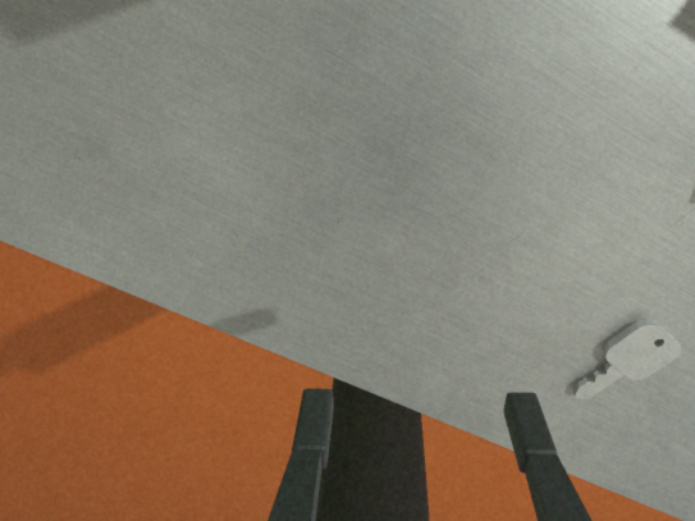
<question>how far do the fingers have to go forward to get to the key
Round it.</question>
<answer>About 6 centimeters.</answer>
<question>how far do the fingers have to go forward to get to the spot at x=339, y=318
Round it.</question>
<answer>About 7 centimeters.</answer>
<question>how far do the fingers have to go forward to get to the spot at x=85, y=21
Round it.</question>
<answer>About 7 centimeters.</answer>
